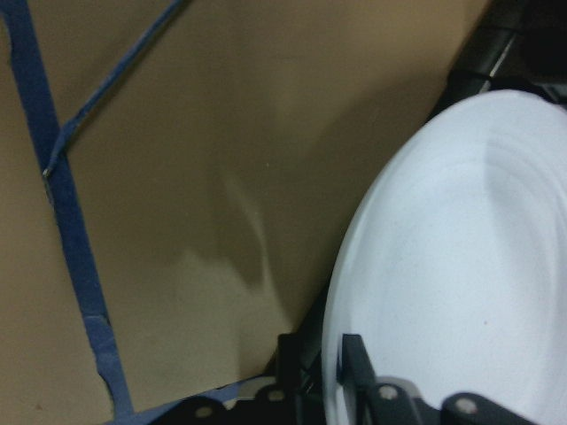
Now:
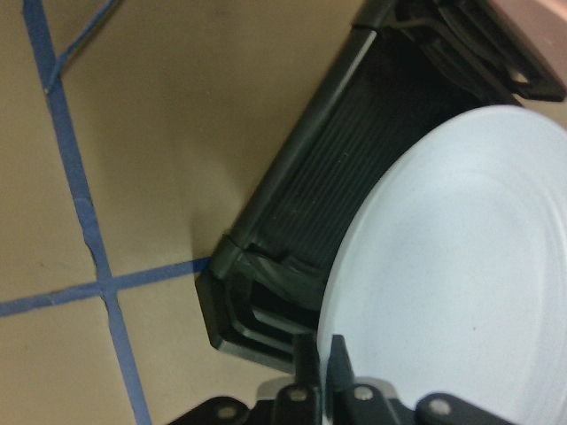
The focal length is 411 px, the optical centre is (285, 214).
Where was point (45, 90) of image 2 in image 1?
[44, 172]
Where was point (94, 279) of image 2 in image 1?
[110, 418]
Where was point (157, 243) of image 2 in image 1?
[194, 364]
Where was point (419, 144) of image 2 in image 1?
moved
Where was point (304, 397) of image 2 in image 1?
on the gripper
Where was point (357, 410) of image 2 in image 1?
on the gripper
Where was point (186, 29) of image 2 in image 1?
[242, 81]
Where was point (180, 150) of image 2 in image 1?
[229, 242]
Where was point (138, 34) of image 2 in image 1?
[177, 91]
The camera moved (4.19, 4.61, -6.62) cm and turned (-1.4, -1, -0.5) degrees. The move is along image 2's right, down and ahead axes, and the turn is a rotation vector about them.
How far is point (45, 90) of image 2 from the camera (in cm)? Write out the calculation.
Match in image 1: (44, 172)
Lens distortion: small
Without the rotation = (44, 172) rotated by (1.4, 1, 0.5) degrees = (53, 160)
Parallax in y = 160 - 90 = 70 px
Pixels from centre = 160 - 214 = -54 px
Depth = (focal length * move down - pixels from centre * move ahead) / parallax = (411 * 4.61 - (-54) * (-6.62)) / 70 = (1894.71 - 357.48) / 70 = 1537.23 / 70 = 22.0 cm
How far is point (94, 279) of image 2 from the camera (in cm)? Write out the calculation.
Match in image 1: (110, 418)
Lens distortion: small
Without the rotation = (110, 418) rotated by (1.4, 1, 0.5) degrees = (119, 403)
Parallax in y = 403 - 279 = 124 px
Pixels from centre = 403 - 214 = 189 px
Depth = (focal length * move down - pixels from centre * move ahead) / parallax = (411 * 4.61 - 189 * (-6.62)) / 124 = (1894.71 - (-1251.18)) / 124 = 3145.89 / 124 = 25.4 cm
